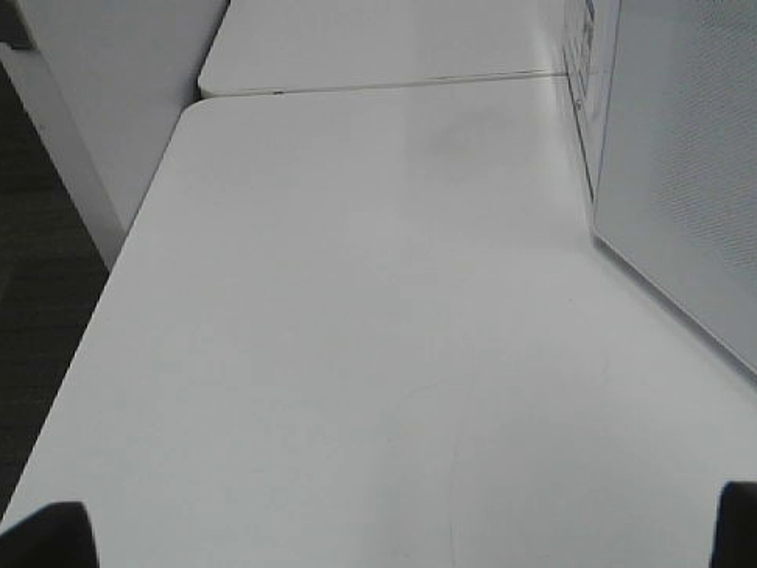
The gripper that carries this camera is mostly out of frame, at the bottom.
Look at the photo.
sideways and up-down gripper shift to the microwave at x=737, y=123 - right: 0.17 meters / up: 0.04 meters
